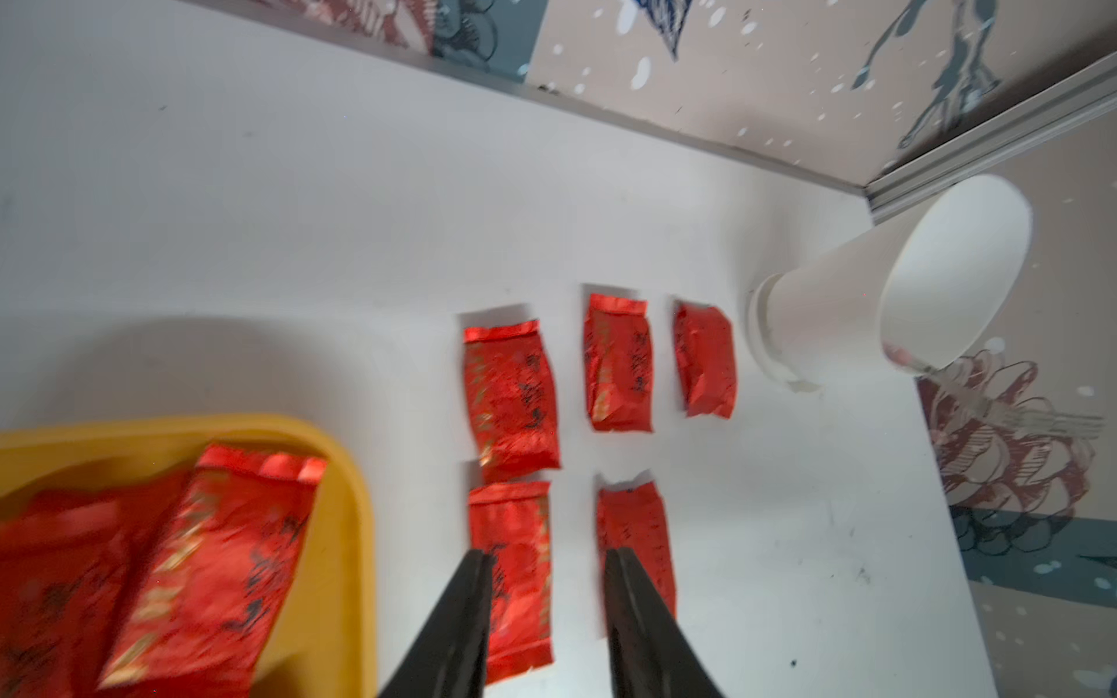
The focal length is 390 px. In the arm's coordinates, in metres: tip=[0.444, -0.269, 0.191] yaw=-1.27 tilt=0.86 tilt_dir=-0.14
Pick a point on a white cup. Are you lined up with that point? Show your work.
White cup: at (846, 302)
Spot straight below the gripper: (430, 504)
Offset right in the picture ≈ 0.290 m
Offset up in the picture ≈ 0.136 m
Picture right, in the arm's axes = (cos(yaw), sin(yaw)) = (cos(-1.27), sin(-1.27)) = (0.296, -0.955)
Picture up, in the arm's axes = (-sin(yaw), cos(yaw)) = (0.955, 0.296)
Move = offset right × picture right + offset up × picture up = 0.290 × (0.296, -0.955) + 0.136 × (0.955, 0.296) = (0.216, -0.237) m
New position = tip + move = (0.444, -0.269) + (0.216, -0.237) = (0.660, -0.506) m
Distance to move = √(0.216² + (-0.237)²) = 0.321 m
Lined up (within 0.02 m)? 0.321 ≥ 0.02, so no
